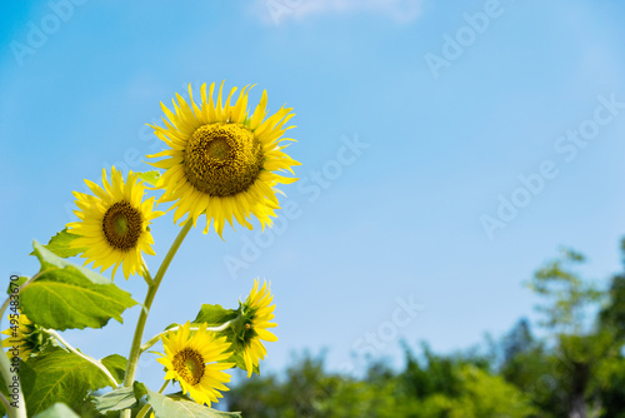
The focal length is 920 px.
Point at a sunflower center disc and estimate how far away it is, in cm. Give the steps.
Location: (223, 159)
Edge pixels: (184, 167), (261, 150)
Size in the image = √((261 − 184)² + (167 − 150)²) = 79 px
Physical size ≈ 9.6 cm
Depth = focal length × physical size / size in the image = 920 × 9.6 / 79 = 111.8 cm
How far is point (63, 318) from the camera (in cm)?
99.7
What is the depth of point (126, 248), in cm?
109.8
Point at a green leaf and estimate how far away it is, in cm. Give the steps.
Location: (71, 295)
Edge pixels: (25, 287), (133, 305)
Size in the image = √((133 − 25)² + (305 − 287)²) = 109 px
Physical size ≈ 11.5 cm
Depth = focal length × physical size / size in the image = 920 × 11.5 / 109 = 97.1 cm
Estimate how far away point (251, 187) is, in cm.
113.4
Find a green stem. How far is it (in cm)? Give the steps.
Location: (84, 357)
Edge pixels: (44, 329), (116, 382)
Size in the image = √((116 − 44)² + (382 − 329)²) = 89 px
Physical size ≈ 10.4 cm
Depth = focal length × physical size / size in the image = 920 × 10.4 / 89 = 107.5 cm
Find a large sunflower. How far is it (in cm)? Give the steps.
Location: (223, 159)
Edge pixels: (190, 85), (251, 227)
Size in the image = √((251 − 190)² + (227 − 85)²) = 155 px
Physical size ≈ 18.7 cm
Depth = focal length × physical size / size in the image = 920 × 18.7 / 155 = 111.0 cm
